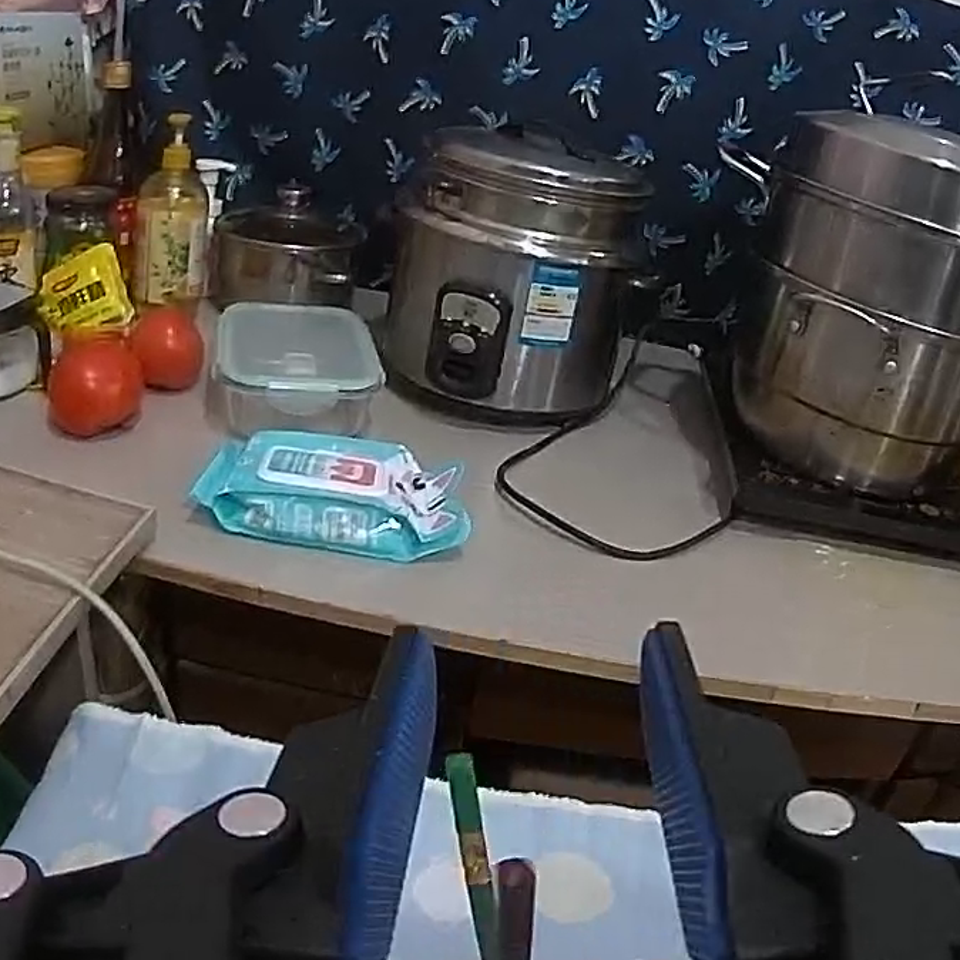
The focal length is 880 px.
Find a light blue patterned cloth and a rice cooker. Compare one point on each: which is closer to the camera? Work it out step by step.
Light blue patterned cloth: at (164, 776), depth ≈ 40.8 cm
Rice cooker: at (522, 289), depth ≈ 78.0 cm
Comparison: 40.8 < 78.0
Answer: light blue patterned cloth
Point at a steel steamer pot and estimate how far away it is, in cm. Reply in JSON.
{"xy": [906, 318], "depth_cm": 69.4}
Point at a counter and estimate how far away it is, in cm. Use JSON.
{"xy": [821, 607], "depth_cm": 66.5}
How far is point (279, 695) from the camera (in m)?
0.73
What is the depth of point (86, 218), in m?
0.80
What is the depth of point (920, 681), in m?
0.59
